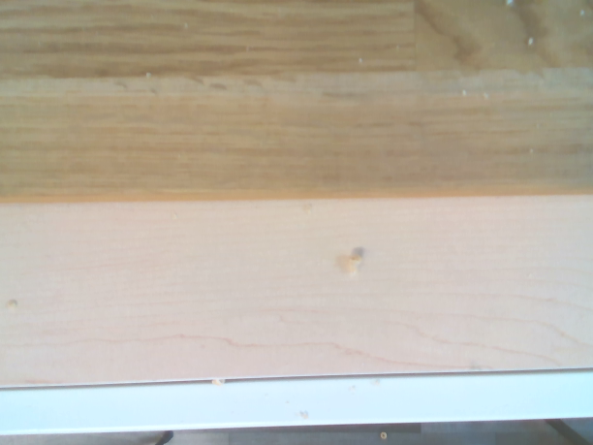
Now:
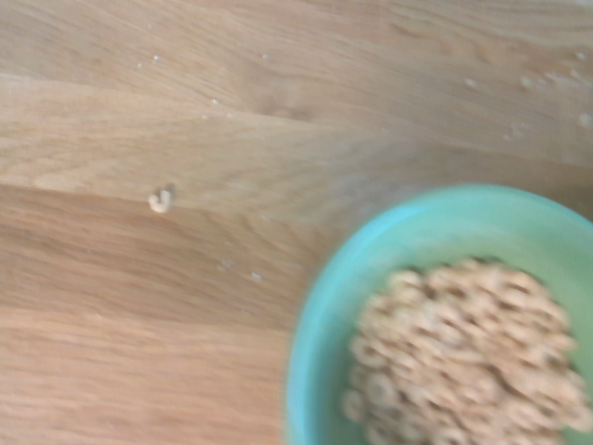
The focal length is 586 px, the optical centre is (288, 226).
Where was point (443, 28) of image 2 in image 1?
out of view
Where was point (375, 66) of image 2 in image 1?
out of view
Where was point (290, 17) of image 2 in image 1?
out of view
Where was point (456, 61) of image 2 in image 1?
out of view
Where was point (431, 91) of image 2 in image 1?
out of view
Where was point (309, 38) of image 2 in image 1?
out of view
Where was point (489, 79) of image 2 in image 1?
out of view
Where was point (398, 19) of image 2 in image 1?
out of view
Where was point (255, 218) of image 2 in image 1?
out of view
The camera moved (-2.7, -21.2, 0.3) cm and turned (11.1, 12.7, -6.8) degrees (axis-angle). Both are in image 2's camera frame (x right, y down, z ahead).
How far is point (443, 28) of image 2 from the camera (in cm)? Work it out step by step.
Match in image 1: out of view, so can't triangulate
Estimated depth ≈ 31.5 cm
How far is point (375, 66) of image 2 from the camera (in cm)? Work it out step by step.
Match in image 1: out of view, so can't triangulate
Estimated depth ≈ 30.0 cm
